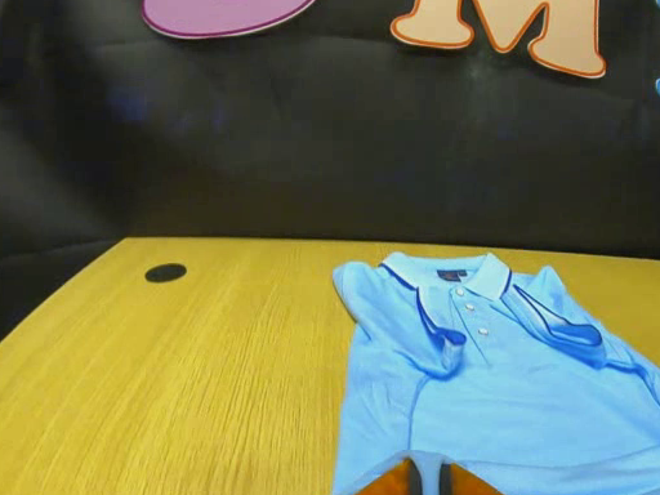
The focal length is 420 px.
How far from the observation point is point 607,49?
0.468 m

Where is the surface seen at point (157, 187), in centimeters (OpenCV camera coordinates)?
(-26.2, -10.7, 58.1)

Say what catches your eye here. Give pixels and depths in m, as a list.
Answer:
- wooden table (126,411): 0.264 m
- light blue polo shirt (513,398): 0.267 m

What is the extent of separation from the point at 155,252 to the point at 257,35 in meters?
0.370

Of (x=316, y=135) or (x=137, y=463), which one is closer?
(x=137, y=463)

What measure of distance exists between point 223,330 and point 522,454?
28.6cm

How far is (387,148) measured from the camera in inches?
21.76

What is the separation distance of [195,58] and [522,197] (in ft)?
1.748

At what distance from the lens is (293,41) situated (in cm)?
49.4

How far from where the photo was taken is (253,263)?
546 millimetres

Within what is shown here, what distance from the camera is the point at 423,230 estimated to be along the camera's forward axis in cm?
59.9

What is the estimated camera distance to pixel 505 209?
0.579 metres

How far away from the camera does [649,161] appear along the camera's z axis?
1.743ft

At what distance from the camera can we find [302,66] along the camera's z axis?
0.509 metres

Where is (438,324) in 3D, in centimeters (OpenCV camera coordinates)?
(10.1, 8.1, 37.0)

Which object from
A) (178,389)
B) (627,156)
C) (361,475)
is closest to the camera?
(361,475)

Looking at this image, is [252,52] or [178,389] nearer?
[178,389]

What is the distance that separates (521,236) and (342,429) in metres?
0.482
